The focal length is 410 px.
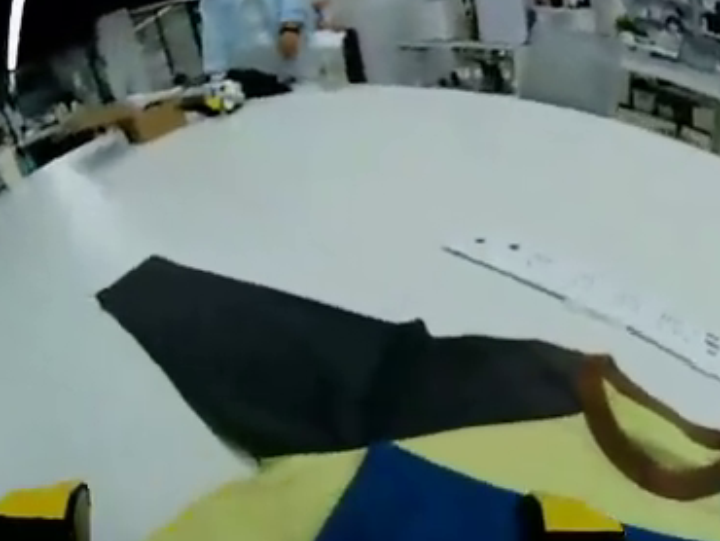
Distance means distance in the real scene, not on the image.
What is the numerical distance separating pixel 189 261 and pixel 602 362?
390 mm

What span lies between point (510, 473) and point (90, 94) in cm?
579.6

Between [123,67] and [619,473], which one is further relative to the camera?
[123,67]

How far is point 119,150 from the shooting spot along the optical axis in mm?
1006

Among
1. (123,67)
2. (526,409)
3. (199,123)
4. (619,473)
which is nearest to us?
(619,473)

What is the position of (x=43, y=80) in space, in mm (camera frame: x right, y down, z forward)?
(-3802, -2535, 3643)

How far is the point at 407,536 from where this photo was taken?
0.547 ft

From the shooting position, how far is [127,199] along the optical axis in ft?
2.052

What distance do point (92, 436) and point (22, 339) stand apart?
0.691 feet

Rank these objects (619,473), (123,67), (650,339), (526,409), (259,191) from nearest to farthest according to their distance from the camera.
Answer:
(619,473) → (526,409) → (650,339) → (259,191) → (123,67)

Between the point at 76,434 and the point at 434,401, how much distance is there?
0.830 ft

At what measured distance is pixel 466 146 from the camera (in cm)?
59.1

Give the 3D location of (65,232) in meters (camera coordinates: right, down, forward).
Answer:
(-0.487, -0.074, 0.562)

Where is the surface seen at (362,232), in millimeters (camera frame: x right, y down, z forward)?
(3, -38, 411)

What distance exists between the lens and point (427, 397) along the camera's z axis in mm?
236

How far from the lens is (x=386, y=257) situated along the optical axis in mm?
370

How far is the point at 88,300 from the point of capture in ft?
1.236

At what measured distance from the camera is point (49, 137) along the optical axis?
3.580m

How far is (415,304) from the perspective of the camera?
315mm

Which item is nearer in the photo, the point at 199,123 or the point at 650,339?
the point at 650,339

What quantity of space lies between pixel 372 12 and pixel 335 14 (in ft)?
0.850

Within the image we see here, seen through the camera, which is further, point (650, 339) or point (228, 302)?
point (228, 302)

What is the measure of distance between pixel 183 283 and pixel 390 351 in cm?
21.8
